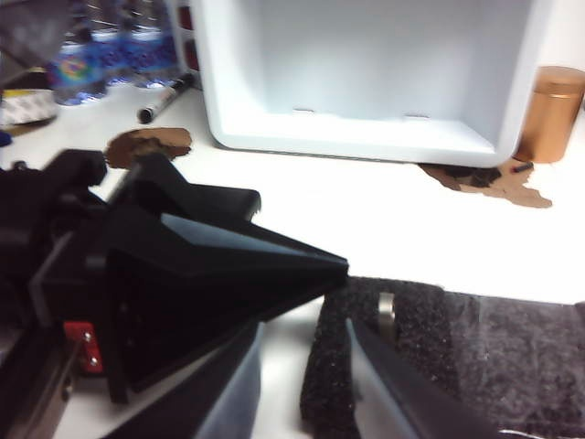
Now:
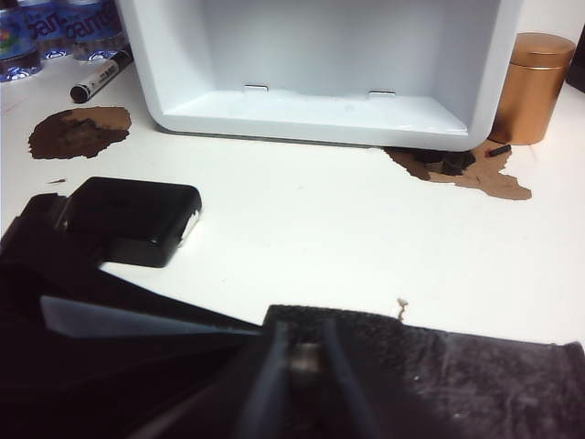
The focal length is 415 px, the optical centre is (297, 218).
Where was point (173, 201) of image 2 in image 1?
[240, 198]
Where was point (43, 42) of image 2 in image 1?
[110, 72]
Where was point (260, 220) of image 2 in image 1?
[312, 220]
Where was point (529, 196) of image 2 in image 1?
[550, 205]
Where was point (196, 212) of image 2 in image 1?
[257, 212]
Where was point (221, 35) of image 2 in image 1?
[276, 66]
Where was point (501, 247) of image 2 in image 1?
[525, 245]
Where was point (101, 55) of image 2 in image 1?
[158, 83]
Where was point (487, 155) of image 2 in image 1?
[512, 171]
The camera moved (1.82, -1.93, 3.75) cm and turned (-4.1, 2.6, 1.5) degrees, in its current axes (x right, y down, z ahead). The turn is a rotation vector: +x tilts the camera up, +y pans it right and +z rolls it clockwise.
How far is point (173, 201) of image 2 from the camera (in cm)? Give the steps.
Match in image 1: (240, 198)
Lens distortion: small
Without the rotation = (240, 198) rotated by (4.1, -2.6, -1.5) degrees = (219, 170)
Disparity in x = 219 - 173 = 46 px
Pixels from centre = 219 - 297 = -78 px
Depth = (focal length * move right - pixels from centre * move ahead) / disparity = (415 * 1.82 - (-78) * 3.75) / 46 = (755.3 - (-292.5)) / 46 = 1047.8 / 46 = 22.8 cm
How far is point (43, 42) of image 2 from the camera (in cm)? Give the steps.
Match in image 1: (110, 72)
Lens distortion: small
Without the rotation = (110, 72) rotated by (4.1, -2.6, -1.5) degrees = (77, 39)
Disparity in x = 77 - 43 = 34 px
Pixels from centre = 77 - 297 = -220 px
Depth = (focal length * move right - pixels from centre * move ahead) / disparity = (415 * 1.82 - (-220) * 3.75) / 34 = (755.3 - (-825)) / 34 = 1580.3 / 34 = 46.5 cm
